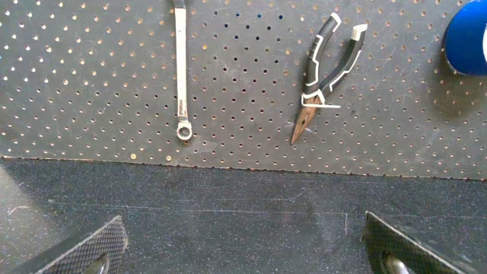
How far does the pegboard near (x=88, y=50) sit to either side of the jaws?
left 8.0 inches

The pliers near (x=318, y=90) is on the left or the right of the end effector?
right

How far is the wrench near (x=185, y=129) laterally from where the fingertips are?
left 3.6 inches

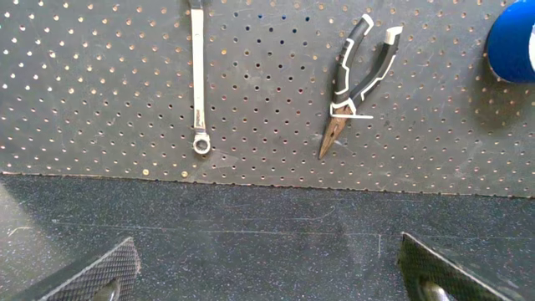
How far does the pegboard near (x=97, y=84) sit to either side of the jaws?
left 8.3 inches

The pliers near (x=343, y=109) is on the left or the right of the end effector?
right

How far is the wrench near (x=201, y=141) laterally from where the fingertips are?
left 3.6 inches

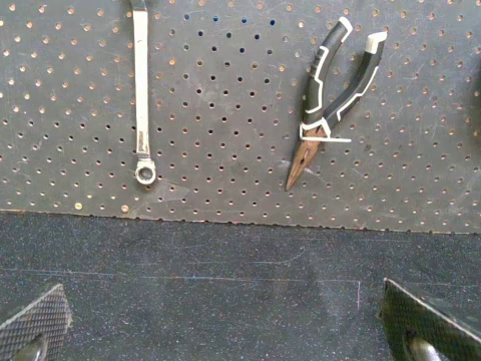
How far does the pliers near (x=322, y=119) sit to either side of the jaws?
right 3.4 inches

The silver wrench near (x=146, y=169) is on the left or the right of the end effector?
left

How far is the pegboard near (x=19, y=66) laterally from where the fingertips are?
left 8.0 inches

